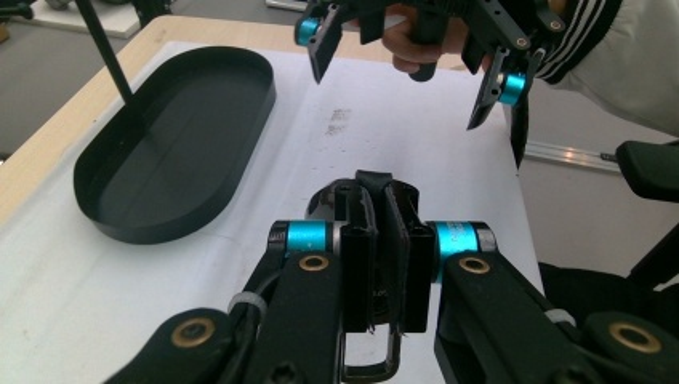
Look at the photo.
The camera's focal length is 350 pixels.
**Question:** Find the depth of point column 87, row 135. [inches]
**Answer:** 16.4 in

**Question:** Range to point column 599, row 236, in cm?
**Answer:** 108.8 cm

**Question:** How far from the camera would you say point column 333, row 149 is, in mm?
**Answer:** 402 mm

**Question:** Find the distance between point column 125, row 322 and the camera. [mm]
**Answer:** 278 mm

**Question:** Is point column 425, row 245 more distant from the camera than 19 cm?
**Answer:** no

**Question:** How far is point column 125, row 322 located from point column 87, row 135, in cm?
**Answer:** 25.9 cm

